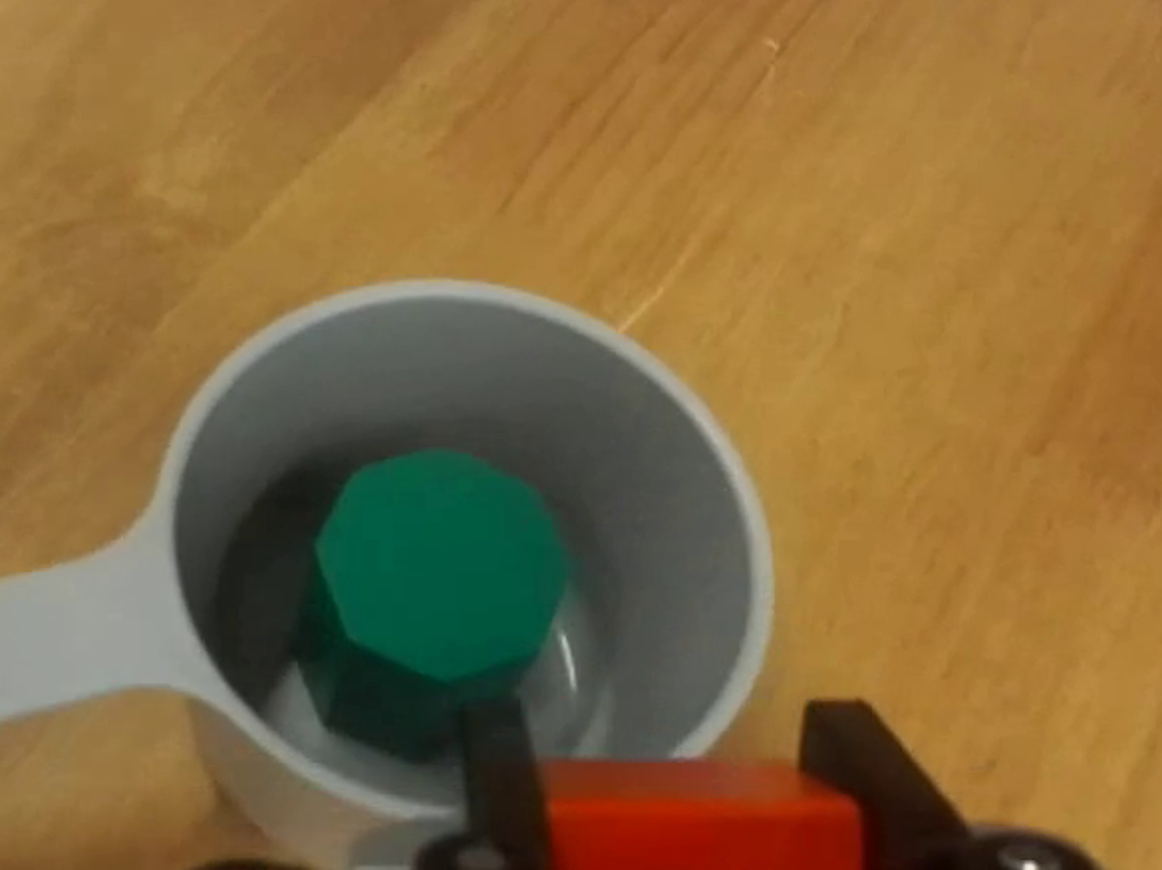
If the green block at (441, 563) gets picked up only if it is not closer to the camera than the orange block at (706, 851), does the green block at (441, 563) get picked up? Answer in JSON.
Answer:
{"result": "yes"}
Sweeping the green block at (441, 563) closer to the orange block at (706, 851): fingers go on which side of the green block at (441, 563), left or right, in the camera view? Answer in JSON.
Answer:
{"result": "left"}
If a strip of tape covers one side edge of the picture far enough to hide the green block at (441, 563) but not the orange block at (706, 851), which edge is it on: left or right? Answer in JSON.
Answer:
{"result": "left"}
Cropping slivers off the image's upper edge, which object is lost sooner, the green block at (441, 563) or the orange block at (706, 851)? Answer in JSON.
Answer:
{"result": "the green block"}
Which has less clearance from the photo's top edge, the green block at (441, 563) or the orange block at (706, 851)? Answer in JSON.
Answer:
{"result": "the green block"}
